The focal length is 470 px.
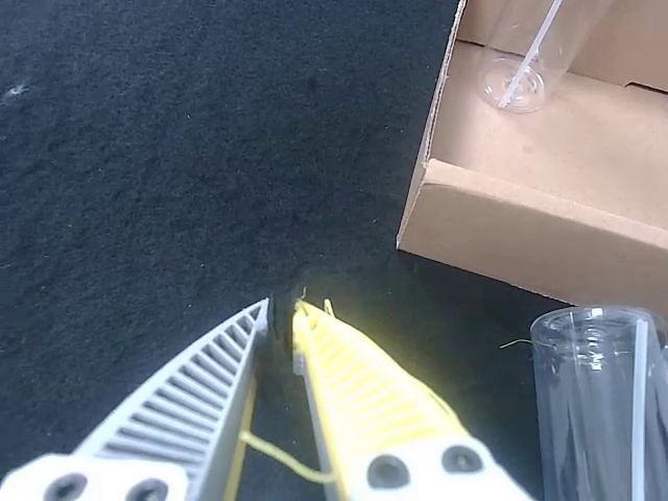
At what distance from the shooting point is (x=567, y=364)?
0.15 metres

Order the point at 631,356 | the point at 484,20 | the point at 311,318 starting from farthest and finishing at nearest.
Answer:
1. the point at 484,20
2. the point at 631,356
3. the point at 311,318

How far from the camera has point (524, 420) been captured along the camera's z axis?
0.563 feet

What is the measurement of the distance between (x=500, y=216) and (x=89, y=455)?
5.26 inches

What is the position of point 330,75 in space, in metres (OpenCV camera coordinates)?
(0.004, -0.091, 0.257)

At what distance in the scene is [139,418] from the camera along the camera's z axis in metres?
0.09

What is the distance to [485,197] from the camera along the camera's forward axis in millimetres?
154

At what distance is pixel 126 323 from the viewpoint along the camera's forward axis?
181 millimetres

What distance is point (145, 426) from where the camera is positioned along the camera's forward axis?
86mm

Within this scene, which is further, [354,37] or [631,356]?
[354,37]

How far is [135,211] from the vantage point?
0.21 meters

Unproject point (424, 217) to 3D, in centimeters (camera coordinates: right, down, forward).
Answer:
(3.7, -1.0, 17.4)

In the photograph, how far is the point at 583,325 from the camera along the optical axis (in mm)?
154

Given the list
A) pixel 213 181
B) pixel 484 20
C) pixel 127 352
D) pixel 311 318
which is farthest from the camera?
pixel 484 20

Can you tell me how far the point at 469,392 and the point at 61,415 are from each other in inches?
5.66

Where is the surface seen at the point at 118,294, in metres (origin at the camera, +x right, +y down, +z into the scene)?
(-0.080, 0.020, 0.186)

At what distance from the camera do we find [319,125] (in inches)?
9.35

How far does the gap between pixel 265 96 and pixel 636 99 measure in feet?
0.66

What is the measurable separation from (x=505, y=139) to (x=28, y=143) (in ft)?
0.75

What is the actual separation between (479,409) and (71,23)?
0.935ft

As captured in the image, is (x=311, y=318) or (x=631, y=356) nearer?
(x=311, y=318)

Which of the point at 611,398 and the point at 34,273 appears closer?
the point at 611,398

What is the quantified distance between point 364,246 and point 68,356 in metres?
0.12
